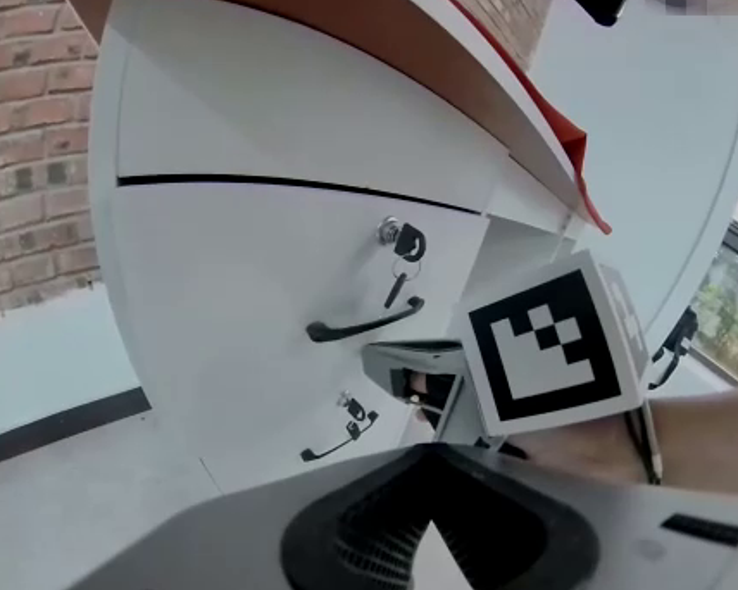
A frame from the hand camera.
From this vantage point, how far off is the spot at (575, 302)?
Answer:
7.3 cm.
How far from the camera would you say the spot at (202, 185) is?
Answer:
11.3 cm.
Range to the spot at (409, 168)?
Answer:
18.1 cm.
